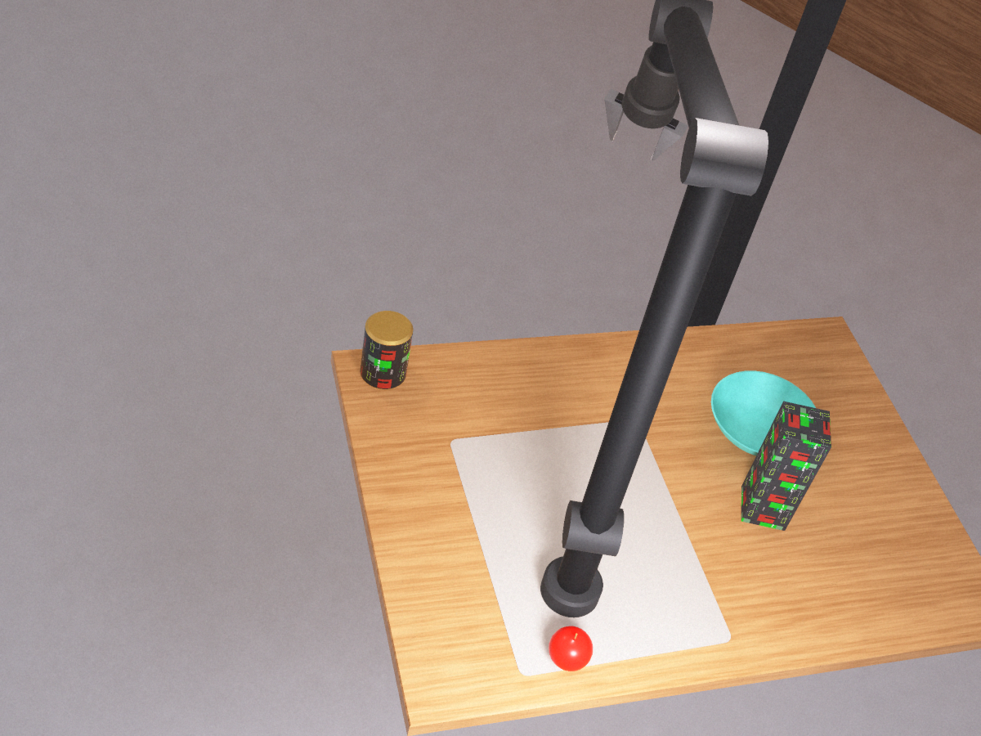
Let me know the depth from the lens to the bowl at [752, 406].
2.07 metres
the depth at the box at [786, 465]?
1.80 metres
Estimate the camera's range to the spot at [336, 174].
3.77 metres
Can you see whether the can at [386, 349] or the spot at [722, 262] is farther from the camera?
The spot at [722, 262]
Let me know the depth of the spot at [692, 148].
1.21 metres
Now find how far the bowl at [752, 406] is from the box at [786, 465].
0.28 metres
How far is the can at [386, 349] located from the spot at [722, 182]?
0.81 metres
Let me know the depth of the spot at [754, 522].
1.91 metres
